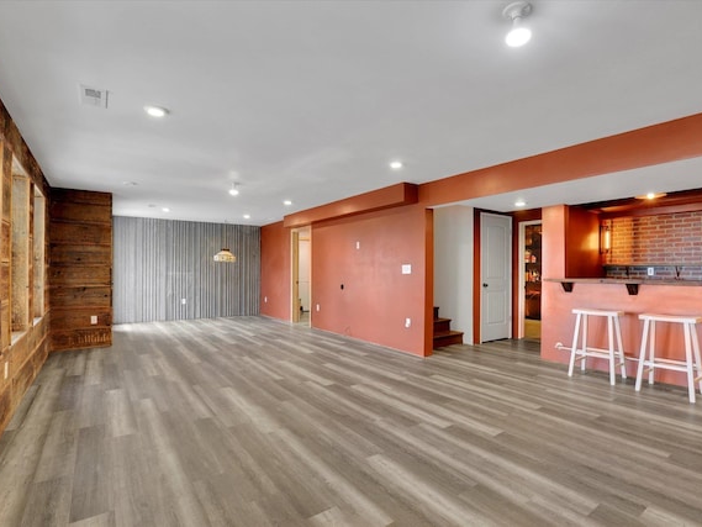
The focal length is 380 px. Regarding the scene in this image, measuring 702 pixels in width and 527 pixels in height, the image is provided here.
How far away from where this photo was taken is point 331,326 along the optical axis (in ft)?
24.1

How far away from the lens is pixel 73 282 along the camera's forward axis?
586 cm

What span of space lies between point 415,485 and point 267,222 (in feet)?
26.9

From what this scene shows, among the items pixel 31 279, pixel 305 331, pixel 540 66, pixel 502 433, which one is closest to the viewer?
pixel 540 66

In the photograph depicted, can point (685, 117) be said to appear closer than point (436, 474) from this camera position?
No

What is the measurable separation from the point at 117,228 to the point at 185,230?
4.57ft

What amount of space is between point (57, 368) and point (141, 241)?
472cm

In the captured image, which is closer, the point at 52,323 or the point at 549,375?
the point at 549,375

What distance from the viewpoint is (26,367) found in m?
3.86

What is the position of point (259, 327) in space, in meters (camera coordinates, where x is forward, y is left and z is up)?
(7.96, 1.89, -1.33)

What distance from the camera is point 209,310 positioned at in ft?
31.5

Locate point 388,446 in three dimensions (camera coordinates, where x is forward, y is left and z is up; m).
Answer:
(2.63, -0.26, -1.26)

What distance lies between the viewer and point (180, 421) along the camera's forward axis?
3.08 meters

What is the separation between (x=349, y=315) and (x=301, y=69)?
504cm

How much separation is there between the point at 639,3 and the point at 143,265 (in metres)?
9.54

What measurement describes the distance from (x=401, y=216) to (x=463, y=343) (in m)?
2.34

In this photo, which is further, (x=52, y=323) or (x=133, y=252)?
(x=133, y=252)

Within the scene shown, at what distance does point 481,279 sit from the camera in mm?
6265

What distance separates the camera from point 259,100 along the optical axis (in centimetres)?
267

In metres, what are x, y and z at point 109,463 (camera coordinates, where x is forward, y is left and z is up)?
(2.43, 1.52, -1.26)

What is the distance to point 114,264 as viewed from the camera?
866 cm

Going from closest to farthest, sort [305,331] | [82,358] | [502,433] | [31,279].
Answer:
1. [502,433]
2. [31,279]
3. [82,358]
4. [305,331]

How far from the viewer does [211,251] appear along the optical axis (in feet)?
31.7
